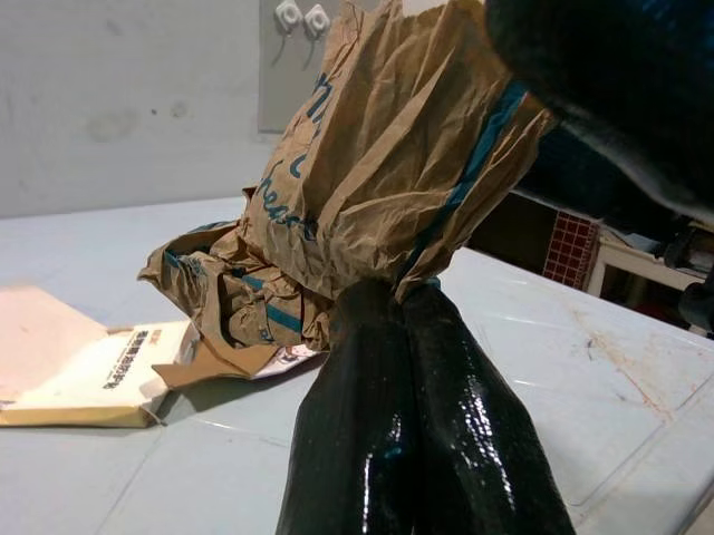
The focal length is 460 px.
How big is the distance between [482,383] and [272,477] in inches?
8.05

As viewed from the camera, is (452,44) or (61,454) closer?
(452,44)

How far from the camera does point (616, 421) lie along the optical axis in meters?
0.301

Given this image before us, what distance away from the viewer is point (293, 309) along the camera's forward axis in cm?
13.2

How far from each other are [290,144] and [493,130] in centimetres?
6.5

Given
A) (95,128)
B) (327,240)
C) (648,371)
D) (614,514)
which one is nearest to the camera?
(327,240)

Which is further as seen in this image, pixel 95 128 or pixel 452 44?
pixel 95 128

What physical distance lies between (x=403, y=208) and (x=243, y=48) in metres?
0.826

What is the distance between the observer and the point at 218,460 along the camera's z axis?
244 mm

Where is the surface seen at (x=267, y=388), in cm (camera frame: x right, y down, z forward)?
(-6.4, 8.0, 30.7)

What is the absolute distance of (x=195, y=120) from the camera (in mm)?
782

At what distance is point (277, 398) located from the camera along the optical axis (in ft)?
0.976

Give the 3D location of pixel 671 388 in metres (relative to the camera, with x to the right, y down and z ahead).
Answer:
(0.237, 0.090, 0.344)

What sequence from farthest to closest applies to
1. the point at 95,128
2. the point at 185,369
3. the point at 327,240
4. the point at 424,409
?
the point at 95,128
the point at 185,369
the point at 327,240
the point at 424,409

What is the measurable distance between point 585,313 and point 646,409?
15.8cm

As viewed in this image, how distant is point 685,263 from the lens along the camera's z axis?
5.29 inches

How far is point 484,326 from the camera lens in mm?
421

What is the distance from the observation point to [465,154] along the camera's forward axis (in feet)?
0.275

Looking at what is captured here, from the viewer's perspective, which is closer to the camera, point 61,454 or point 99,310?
point 61,454

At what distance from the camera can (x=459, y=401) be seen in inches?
2.45

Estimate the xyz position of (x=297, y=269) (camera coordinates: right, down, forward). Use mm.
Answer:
(-16, 0, 116)

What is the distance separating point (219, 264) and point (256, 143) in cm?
75.4

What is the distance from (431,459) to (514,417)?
1.3cm
